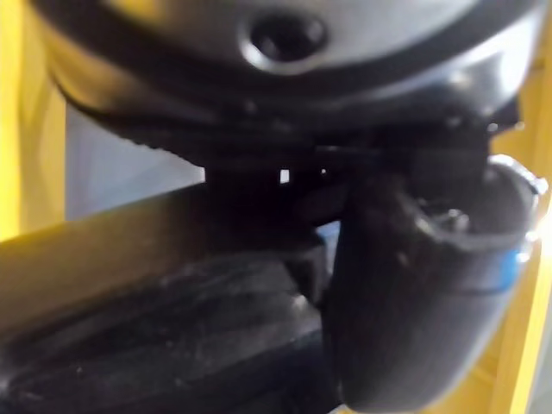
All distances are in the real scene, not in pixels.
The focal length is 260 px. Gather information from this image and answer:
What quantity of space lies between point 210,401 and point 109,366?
0.031 metres

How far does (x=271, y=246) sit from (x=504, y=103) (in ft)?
0.180

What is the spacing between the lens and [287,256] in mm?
63

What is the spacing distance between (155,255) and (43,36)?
4.6 cm

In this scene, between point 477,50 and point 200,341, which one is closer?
point 477,50

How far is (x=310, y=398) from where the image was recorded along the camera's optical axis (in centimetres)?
8.4

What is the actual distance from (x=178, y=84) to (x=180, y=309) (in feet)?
0.157

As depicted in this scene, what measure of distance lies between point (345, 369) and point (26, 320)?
0.248 ft

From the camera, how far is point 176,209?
0.071m

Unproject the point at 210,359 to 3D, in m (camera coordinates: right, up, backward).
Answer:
(-0.021, -0.037, -0.069)

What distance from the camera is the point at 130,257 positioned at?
6.0 centimetres

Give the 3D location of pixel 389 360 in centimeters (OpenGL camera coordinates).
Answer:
(2.4, -3.2, -6.0)

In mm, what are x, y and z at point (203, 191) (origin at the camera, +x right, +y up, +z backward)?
(-25, 9, -76)

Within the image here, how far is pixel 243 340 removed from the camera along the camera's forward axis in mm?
70

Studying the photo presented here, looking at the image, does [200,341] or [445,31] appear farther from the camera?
[200,341]

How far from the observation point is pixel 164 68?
0.044 m

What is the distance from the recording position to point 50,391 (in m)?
0.057

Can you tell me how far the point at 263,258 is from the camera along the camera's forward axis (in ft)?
0.203

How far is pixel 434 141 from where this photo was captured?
0.050m

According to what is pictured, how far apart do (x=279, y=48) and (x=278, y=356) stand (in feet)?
0.250
